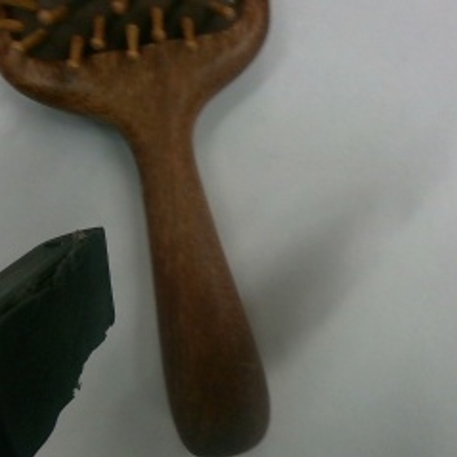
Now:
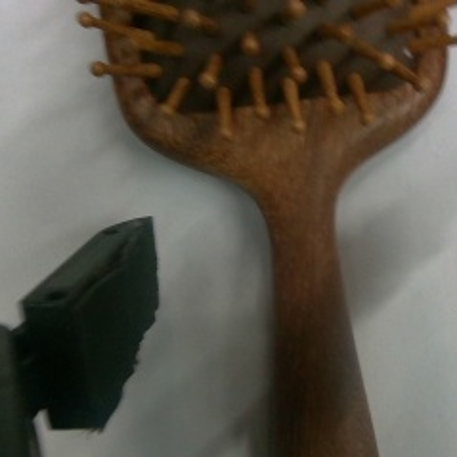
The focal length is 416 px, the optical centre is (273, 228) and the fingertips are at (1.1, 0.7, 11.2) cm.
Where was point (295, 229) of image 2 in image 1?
[154, 151]
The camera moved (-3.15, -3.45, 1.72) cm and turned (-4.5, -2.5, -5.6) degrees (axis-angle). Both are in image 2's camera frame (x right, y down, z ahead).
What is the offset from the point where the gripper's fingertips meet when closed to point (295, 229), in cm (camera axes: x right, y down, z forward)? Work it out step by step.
Same point in image 1: (154, 151)
Lens distortion: small
Corrected for the turn = (154, 151) rotated by (4.5, 2.5, 5.6) degrees = (181, 107)
Parallax in y = 107 − 229 = -122 px
Pixels from centre = 107 − 228 = -121 px
Depth = (focal length × move down − pixels from centre × move ahead) ÷ parallax = (416 × (-3.45) − (-121) × 1.72) ÷ (-122) = (-1435.2 − (-208.12)) ÷ (-122) = -1227.08 ÷ (-122) = 10.1 cm
Right of the camera = (x − centre x) × depth ÷ focal length = (295 − 273) × 10.1 ÷ 416 = 0.5 cm
Down from the camera = (y − centre y) × depth ÷ focal length = (229 − 228) × 10.1 ÷ 416 = 0.0 cm
From the fingertips = (right, down, depth) − fingertips = (0.5, 0.0, 10.1) − (1.1, 0.7, 11.2) = (-0.6, -0.7, -1.1) cm
If I closed now, would that point be between the fingertips? yes
